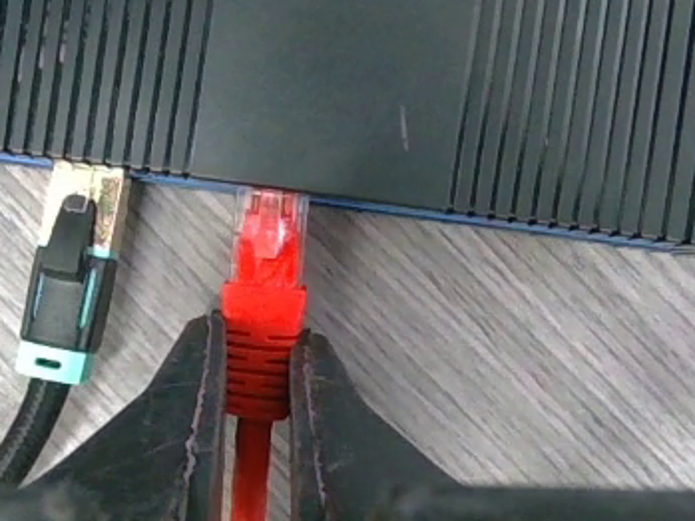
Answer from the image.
Is it the surface at 118,160 or the surface at 576,331 that's closer to the camera? Answer in a sentence. Between the surface at 118,160 and the surface at 576,331, the one more in the foreground is the surface at 118,160.
So how far away from us is the surface at 267,293 in this picture? Answer in centimeters. Answer in a sentence. The z-distance from the camera to the surface at 267,293 is 13 centimetres.
If I drew a straight line from the surface at 62,321 to the surface at 267,293, how long would it be? Answer in centimeters. Answer in a sentence. Between the surface at 62,321 and the surface at 267,293, the distance is 3 centimetres.
What is the distance between the camera and the surface at 580,382? Answer in centimeters. Answer in a sentence. Relative to the camera, the surface at 580,382 sits at a depth of 16 centimetres.
What's the straight distance from the surface at 118,160 over to the surface at 644,90? Answer in centimeters. Answer in a sentence. Between the surface at 118,160 and the surface at 644,90, the distance is 8 centimetres.
Measure the straight-line distance from the surface at 580,382 to the surface at 688,175. Answer in centimeters. Answer in a sentence. The 3D distance between the surface at 580,382 and the surface at 688,175 comes to 4 centimetres.
